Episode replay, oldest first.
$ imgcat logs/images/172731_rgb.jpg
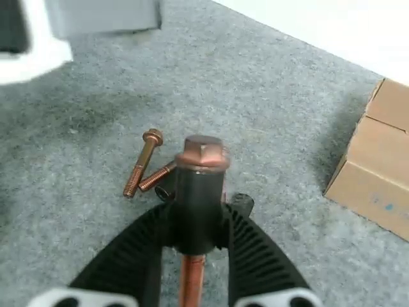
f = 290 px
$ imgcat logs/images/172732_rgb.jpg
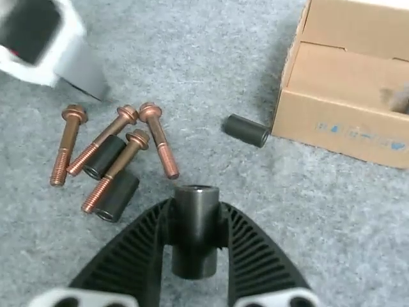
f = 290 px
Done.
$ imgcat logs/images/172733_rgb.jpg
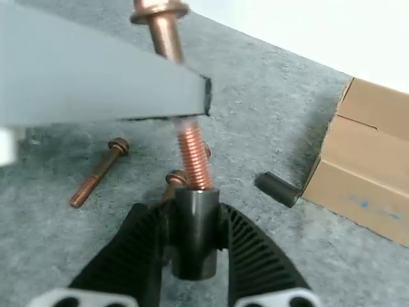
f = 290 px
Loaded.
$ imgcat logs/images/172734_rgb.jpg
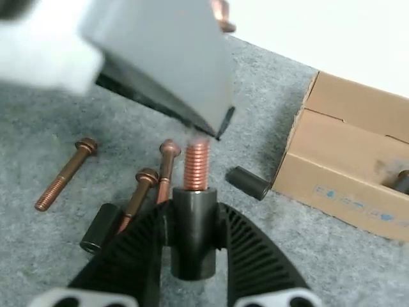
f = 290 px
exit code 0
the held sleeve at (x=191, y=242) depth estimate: 11 centimeters
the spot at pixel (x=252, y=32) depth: 47 centimeters
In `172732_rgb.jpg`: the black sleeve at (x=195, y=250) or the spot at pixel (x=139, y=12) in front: the black sleeve at (x=195, y=250)
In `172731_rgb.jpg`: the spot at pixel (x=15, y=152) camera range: 27 centimeters
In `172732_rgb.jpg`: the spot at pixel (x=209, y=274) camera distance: 11 centimeters
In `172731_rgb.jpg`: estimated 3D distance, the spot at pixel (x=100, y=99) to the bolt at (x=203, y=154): 26 centimeters
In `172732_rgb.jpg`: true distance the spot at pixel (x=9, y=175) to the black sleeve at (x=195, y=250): 19 centimeters
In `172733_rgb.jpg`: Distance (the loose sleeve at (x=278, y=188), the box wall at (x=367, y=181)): 7 centimeters
